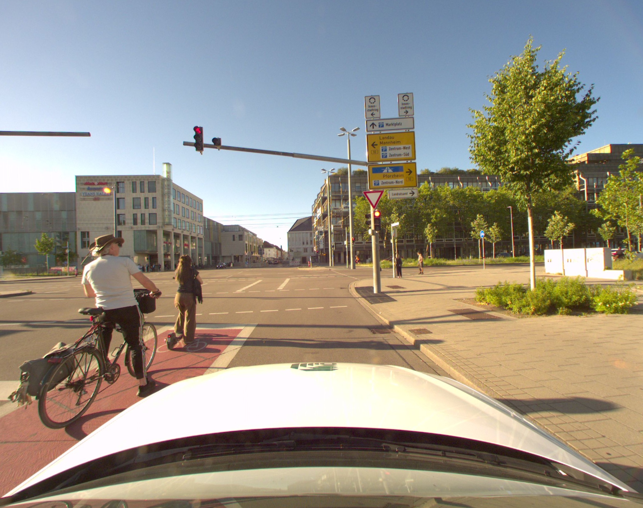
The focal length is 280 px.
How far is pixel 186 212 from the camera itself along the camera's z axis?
73875 millimetres

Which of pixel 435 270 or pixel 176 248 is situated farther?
pixel 176 248

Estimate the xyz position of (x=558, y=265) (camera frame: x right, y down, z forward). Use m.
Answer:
(13.10, 0.65, 16.16)

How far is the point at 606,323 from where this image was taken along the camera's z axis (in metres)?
5.27

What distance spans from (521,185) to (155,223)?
6737cm

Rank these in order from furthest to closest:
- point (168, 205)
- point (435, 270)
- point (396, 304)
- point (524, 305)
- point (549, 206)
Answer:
point (549, 206)
point (168, 205)
point (435, 270)
point (396, 304)
point (524, 305)

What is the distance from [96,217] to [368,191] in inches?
2726

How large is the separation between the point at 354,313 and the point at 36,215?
262ft

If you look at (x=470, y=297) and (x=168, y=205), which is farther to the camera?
(x=168, y=205)

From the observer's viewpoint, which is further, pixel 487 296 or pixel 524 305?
pixel 487 296

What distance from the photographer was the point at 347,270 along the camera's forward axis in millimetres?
26779

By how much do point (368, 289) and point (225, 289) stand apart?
692 cm

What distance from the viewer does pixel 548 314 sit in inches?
248

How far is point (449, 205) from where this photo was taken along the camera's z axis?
2339 inches

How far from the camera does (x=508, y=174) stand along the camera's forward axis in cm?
743

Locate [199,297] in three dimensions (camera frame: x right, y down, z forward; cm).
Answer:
(-226, 79, 507)

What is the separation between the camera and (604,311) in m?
6.07

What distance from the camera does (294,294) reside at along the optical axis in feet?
37.4

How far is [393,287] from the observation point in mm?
13117

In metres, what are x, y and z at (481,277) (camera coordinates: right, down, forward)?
(8.76, 1.29, 15.83)

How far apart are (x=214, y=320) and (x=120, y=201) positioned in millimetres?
68170

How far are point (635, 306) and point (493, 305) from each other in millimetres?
2761

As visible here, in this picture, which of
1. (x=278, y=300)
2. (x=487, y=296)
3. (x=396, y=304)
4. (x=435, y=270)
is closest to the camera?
(x=487, y=296)
